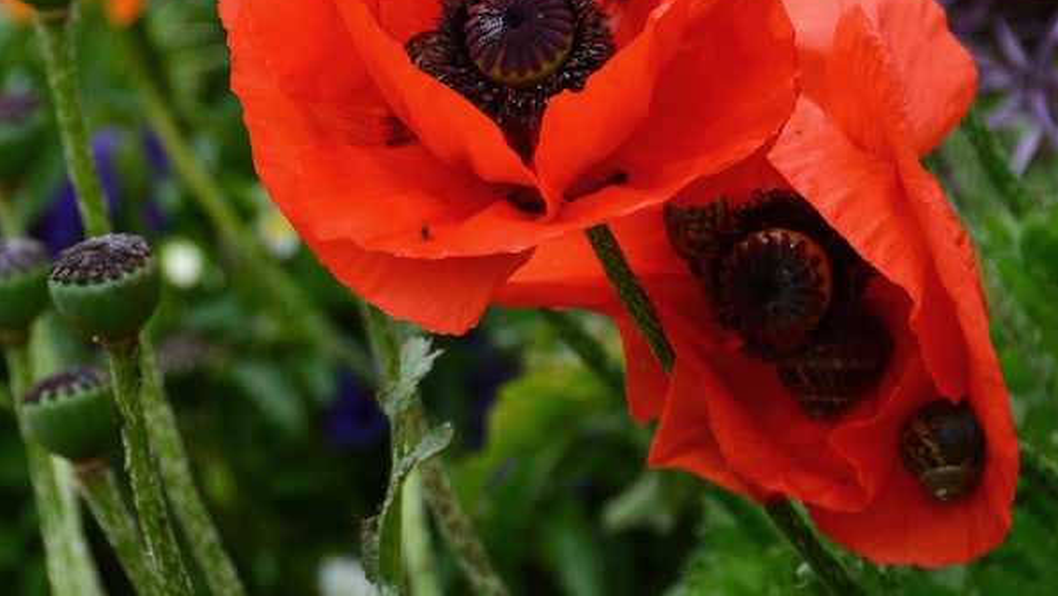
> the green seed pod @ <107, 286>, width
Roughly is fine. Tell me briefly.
Best guess: 2 cm.
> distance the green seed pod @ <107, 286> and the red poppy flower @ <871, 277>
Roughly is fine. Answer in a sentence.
My estimate is 13 cm.
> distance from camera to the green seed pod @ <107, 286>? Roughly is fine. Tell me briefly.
Looks like 49 cm.
